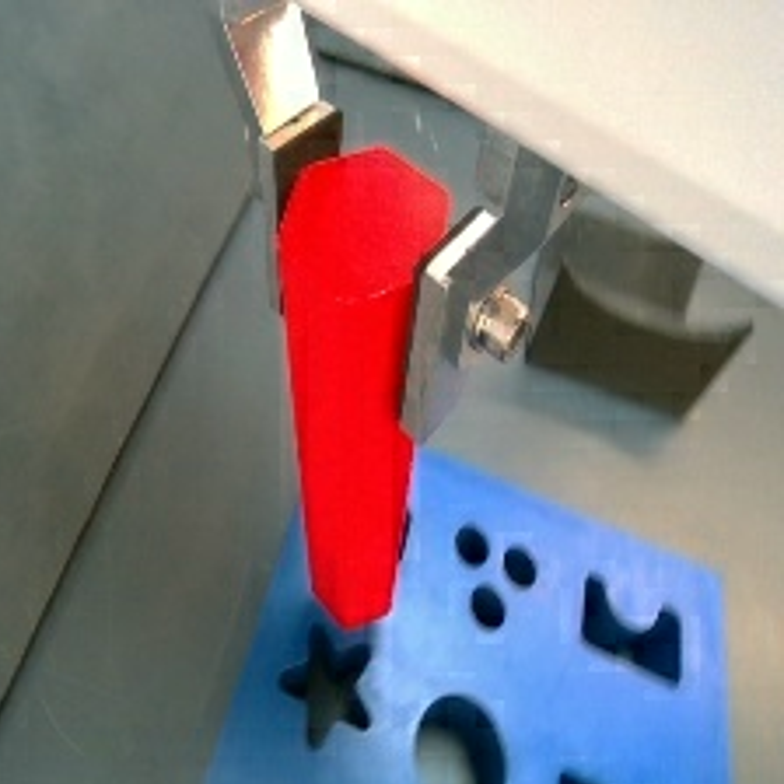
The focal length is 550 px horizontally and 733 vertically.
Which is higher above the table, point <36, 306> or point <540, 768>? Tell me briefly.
It's point <36, 306>.

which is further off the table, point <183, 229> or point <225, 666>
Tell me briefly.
It's point <183, 229>.

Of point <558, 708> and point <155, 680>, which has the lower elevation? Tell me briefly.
It's point <155, 680>.

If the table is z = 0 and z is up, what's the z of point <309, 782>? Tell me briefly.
Its height is 50 mm.

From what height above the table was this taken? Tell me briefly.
It's 315 mm up.

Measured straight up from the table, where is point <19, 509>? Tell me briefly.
It's 37 mm up.

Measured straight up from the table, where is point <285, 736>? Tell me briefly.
It's 49 mm up.

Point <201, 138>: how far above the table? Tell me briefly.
Its height is 48 mm.

